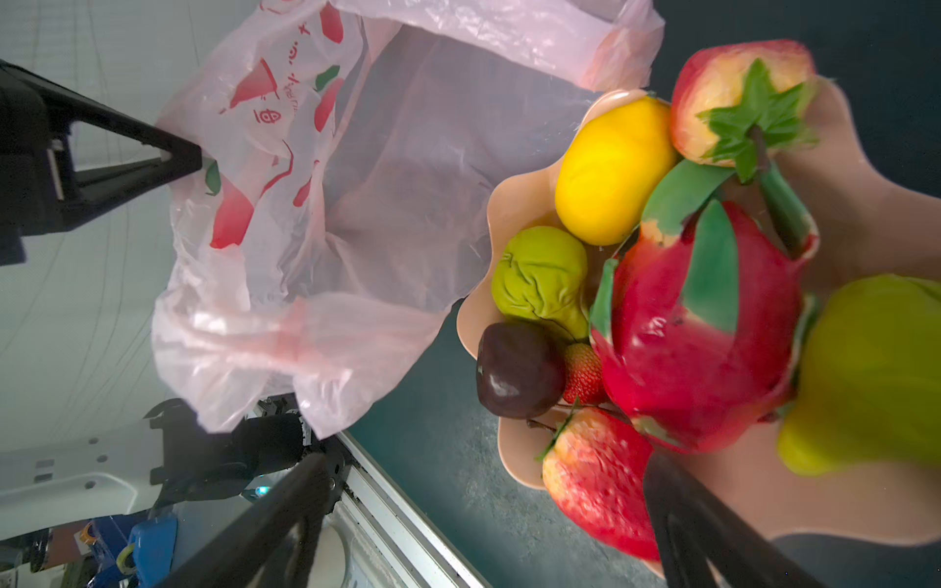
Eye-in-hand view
If this photo were converted to a disparity image with closer points shown lighter, which would be darker, the dark purple round fruit near (521, 360) or the green fruit near (867, 407)?
Options: the dark purple round fruit | the green fruit
=> the dark purple round fruit
If the red strawberry near (583, 364) drifted to the right in the image and the green fruit near (867, 407) didn't move, would the two get closer horizontally?
Options: yes | no
=> yes
From the camera's view, does putting your hand on the right side of the green fruit near (867, 407) and pushing move the green fruit near (867, 407) toward the dark purple round fruit near (521, 360)?
Options: no | yes
=> yes
With fake shallow focus locked on the nearest part of the scene, which of the dark purple round fruit near (521, 360) or the green fruit near (867, 407) would look softer?
Options: the green fruit | the dark purple round fruit
=> the dark purple round fruit
